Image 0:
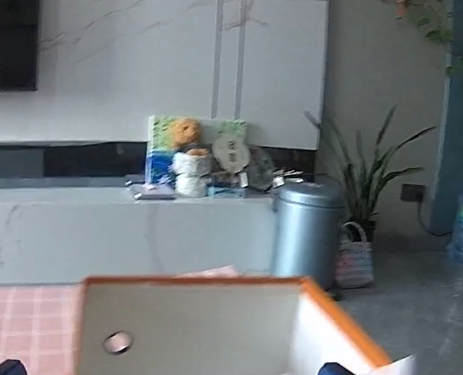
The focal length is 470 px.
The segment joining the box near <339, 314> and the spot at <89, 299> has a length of 0.21 meters.
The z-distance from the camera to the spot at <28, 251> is 1.52 meters.
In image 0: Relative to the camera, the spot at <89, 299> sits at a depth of 0.39 meters.
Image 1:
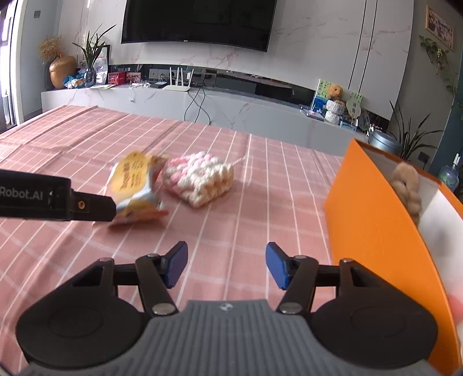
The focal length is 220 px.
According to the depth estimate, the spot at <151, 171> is 0.25 meters from the camera.
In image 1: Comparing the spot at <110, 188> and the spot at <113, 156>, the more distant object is the spot at <113, 156>.
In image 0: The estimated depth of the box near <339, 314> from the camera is 0.37 meters.
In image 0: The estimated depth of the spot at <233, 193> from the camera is 1.80 meters.
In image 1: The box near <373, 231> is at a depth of 0.16 meters.
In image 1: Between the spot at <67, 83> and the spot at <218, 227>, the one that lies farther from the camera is the spot at <67, 83>.
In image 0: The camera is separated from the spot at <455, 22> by 2.18 meters.
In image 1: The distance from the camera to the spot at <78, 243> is 0.19 meters.
